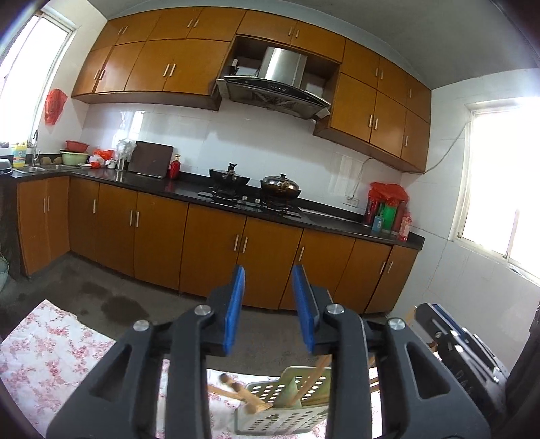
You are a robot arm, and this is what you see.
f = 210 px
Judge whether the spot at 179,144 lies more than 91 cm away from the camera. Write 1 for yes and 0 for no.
1
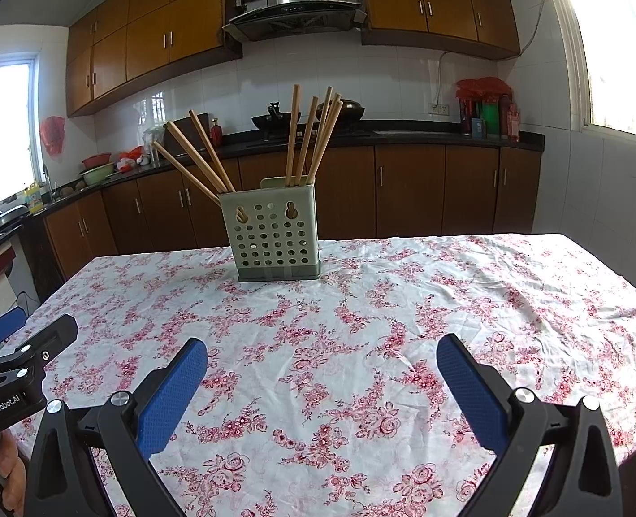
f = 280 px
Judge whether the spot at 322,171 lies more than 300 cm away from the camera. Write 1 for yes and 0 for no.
0
